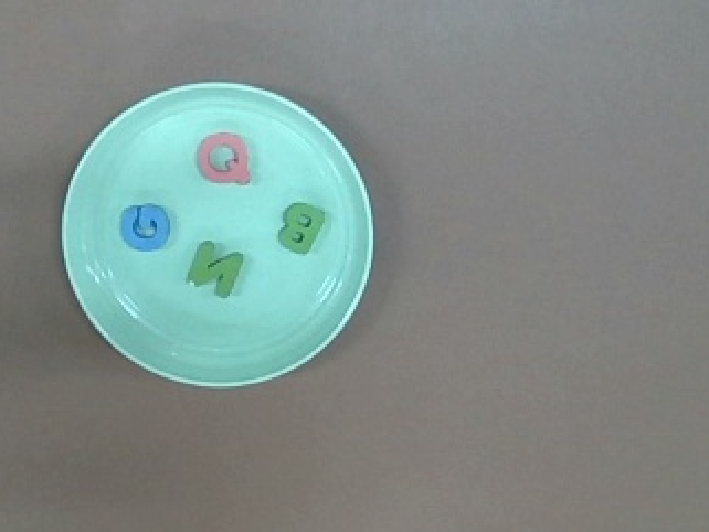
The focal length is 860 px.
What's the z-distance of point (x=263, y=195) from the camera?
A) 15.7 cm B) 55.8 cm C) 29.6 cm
B

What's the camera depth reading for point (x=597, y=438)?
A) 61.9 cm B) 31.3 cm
A

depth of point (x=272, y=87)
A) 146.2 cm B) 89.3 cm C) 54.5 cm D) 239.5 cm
C

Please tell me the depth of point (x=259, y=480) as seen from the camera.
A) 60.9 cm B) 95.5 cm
A

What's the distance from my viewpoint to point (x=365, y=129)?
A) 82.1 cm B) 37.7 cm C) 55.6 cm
C

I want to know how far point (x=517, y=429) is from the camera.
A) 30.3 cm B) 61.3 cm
B

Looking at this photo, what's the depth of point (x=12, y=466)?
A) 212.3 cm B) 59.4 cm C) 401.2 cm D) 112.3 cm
B

